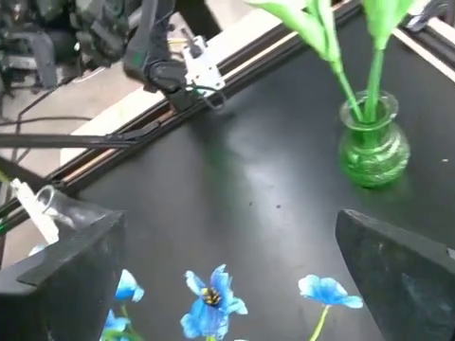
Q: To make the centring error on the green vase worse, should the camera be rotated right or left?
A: Left
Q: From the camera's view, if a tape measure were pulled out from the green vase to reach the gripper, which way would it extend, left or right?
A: Left
